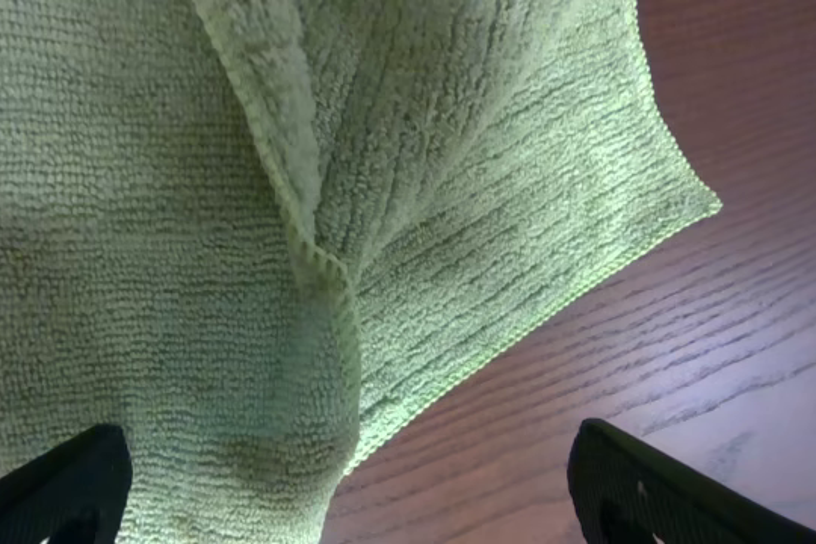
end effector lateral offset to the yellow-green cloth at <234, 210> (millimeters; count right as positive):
-23
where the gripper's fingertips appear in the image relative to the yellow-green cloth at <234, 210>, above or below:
below
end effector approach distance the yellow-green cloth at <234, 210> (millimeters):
33
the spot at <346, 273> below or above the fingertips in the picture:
above
